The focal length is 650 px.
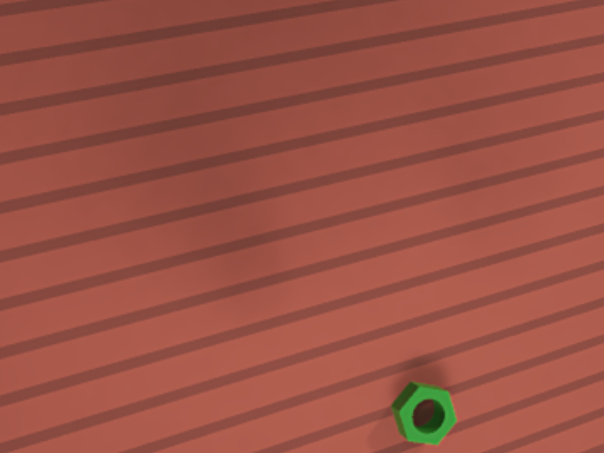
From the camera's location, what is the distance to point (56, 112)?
178 mm

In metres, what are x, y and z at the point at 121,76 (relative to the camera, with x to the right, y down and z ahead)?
(-0.047, -0.039, 0.182)

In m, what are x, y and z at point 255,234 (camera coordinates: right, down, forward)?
(-0.013, 0.003, 0.186)

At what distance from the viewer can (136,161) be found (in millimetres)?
181

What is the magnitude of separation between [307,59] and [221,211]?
0.163ft

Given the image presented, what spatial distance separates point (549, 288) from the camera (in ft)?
0.660

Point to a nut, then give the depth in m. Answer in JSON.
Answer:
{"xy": [437, 420], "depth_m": 0.188}

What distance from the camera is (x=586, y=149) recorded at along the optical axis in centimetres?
20.5

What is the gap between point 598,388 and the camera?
203 mm

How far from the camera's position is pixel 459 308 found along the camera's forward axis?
0.196 m

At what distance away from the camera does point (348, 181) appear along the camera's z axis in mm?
191

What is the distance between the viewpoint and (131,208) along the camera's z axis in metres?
0.180
